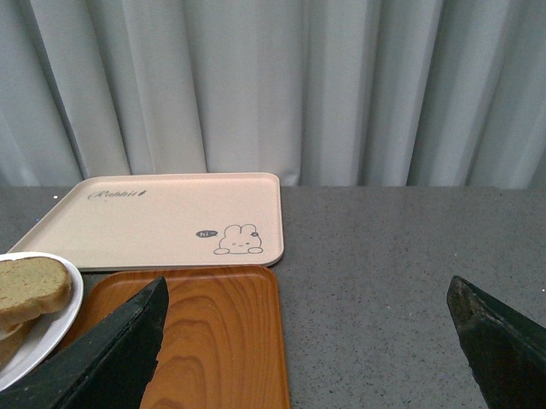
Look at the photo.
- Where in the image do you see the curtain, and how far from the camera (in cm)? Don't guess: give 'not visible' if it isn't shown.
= [256, 85], 55.9 centimetres
